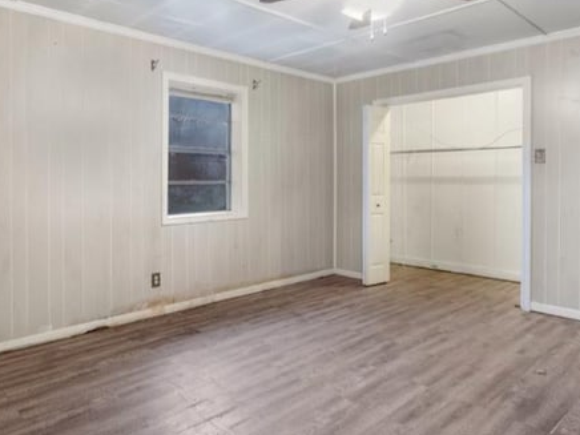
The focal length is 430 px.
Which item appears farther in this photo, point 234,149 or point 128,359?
point 234,149

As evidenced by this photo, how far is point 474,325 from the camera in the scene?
3890 millimetres

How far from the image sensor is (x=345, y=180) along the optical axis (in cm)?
570

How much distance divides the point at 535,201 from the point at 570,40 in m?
1.47

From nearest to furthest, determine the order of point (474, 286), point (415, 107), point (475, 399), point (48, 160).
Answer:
point (475, 399) → point (48, 160) → point (474, 286) → point (415, 107)

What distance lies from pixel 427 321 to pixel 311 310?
1.04 metres

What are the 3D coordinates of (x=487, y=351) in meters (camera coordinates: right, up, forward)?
(1.43, -0.97, 3.30)

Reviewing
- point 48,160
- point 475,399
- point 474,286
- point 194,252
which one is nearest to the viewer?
point 475,399

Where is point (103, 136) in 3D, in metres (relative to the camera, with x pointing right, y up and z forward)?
(-1.59, 0.69, 3.51)

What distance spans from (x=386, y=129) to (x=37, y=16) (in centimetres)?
390

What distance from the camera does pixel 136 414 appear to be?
7.59 feet

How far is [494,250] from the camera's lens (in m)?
5.82

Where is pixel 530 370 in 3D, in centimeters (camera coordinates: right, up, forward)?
(156, -100, 300)

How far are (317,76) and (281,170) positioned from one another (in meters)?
1.35

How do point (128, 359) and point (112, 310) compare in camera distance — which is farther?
point (112, 310)

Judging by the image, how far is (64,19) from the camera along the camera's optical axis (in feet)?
10.5

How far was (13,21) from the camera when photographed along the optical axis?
297 centimetres

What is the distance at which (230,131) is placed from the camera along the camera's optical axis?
467 centimetres

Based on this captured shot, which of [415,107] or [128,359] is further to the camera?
[415,107]

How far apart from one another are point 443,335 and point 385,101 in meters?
2.85

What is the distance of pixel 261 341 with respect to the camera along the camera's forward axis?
3406 mm

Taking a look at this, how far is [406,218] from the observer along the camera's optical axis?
6.73 m

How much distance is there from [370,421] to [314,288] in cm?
281
